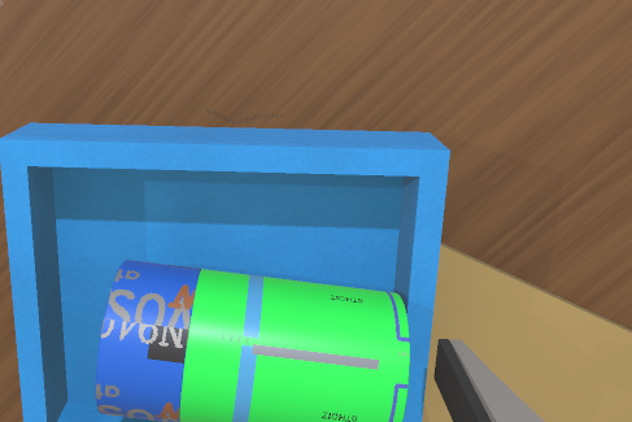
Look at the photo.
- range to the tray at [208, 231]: 0.152 m
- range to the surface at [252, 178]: 0.148 m
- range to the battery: 0.125 m
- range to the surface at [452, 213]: 0.154 m
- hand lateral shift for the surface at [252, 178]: 0.013 m to the right
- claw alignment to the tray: 0.003 m to the right, 0.014 m up
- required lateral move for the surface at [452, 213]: right
